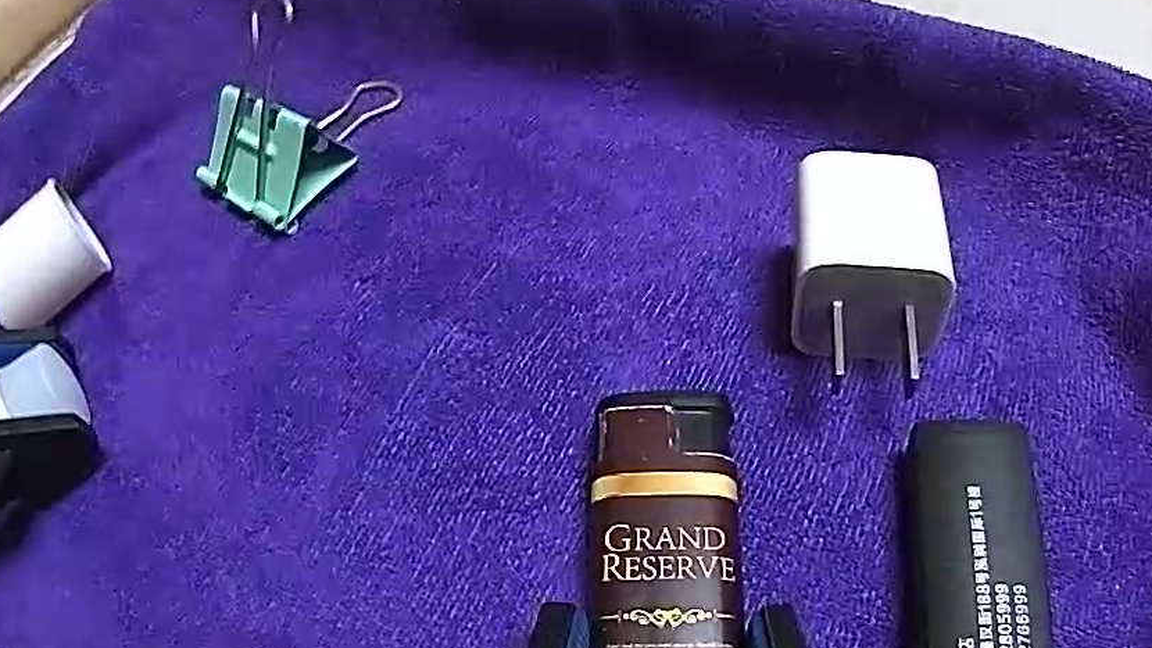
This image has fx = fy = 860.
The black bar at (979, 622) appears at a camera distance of 11.7 centimetres.
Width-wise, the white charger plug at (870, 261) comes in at 2.7 centimetres.
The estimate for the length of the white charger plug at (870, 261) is 3.8 centimetres.
